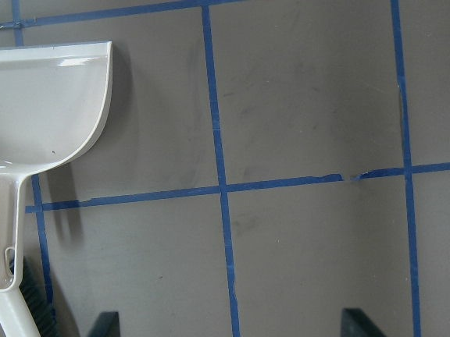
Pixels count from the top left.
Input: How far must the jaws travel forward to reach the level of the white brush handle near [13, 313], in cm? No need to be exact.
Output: About 26 cm.
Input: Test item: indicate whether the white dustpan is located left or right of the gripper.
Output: Left.
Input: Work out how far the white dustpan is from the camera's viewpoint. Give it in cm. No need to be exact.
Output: About 46 cm.
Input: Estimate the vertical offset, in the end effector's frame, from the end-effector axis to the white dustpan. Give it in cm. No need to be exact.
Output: 13 cm up.
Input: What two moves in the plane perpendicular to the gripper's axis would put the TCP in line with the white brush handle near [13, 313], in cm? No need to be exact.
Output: 24 cm left, 12 cm down.
